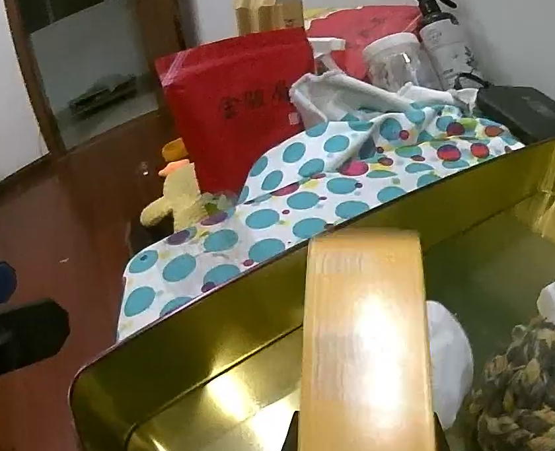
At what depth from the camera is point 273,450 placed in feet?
0.50

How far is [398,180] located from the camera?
1.016ft

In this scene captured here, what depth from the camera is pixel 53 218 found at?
72.34 inches

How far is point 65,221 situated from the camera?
69.75 inches

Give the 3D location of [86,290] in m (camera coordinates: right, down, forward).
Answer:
(-0.675, 0.188, 1.306)

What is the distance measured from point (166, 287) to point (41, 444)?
39.33 inches

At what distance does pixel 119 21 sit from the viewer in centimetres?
299.2

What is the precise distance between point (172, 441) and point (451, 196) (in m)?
0.19

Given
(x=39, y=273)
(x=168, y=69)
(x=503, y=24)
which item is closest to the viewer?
(x=168, y=69)

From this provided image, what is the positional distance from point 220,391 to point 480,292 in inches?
5.79

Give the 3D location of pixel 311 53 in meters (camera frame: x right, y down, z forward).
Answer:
(0.030, -0.204, 0.447)

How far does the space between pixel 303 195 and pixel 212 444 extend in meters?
0.20

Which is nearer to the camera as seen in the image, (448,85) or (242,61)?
(242,61)

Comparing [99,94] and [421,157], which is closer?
[421,157]

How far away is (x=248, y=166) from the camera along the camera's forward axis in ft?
1.46

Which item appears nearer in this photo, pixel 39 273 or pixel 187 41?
pixel 39 273

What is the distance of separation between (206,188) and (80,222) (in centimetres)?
149.5

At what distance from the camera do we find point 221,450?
0.511ft

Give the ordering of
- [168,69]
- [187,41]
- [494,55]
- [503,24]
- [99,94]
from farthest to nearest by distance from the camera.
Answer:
1. [99,94]
2. [187,41]
3. [494,55]
4. [503,24]
5. [168,69]

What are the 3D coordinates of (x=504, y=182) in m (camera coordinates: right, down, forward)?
(0.144, -0.034, 0.235)

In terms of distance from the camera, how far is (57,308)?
0.378ft

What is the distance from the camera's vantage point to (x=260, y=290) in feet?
0.57

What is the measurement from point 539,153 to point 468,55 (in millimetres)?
275
